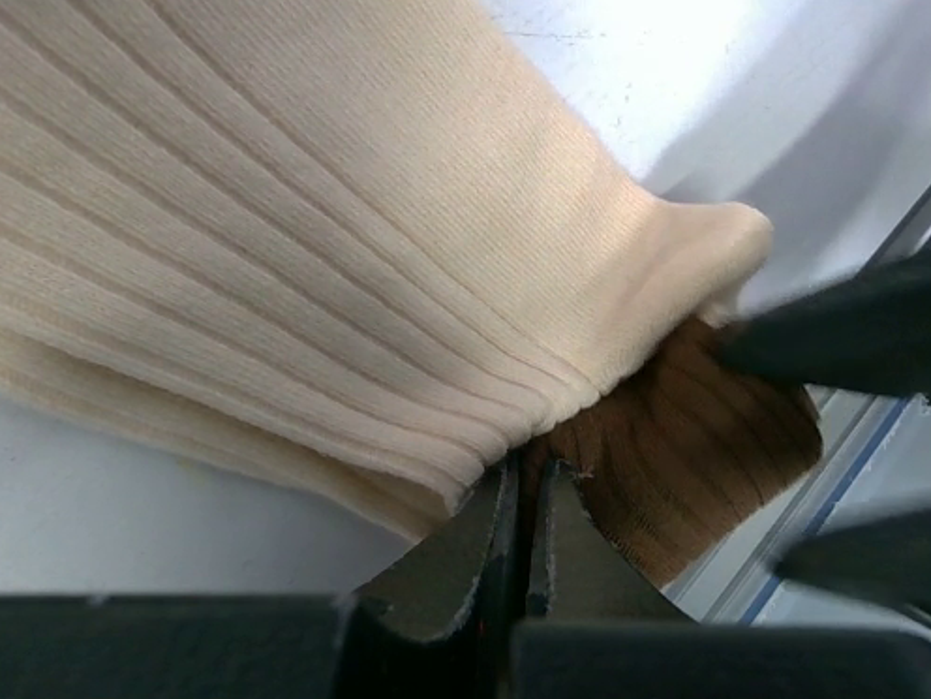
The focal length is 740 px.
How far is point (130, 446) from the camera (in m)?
0.105
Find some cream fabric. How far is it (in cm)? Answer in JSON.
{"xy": [299, 239], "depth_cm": 10.9}
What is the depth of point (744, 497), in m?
0.151
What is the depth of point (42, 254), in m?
0.088
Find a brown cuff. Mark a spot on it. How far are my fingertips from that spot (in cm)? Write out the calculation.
Where the fingertips would meet: pixel (536, 473), depth ≈ 14.9 cm
Brown cuff: pixel (691, 446), depth ≈ 15.3 cm
Ahead = object depth - fingertip depth = 15.3 - 14.9 = 0.4 cm
Right of the fingertips ≈ 3.2 cm
Down from the fingertips ≈ -0.5 cm
Total distance = sqrt(ahead^2 + right^2 + down^2) = sqrt(0.4^2 + 3.2^2 + (-0.5)^2) = 3.3 cm
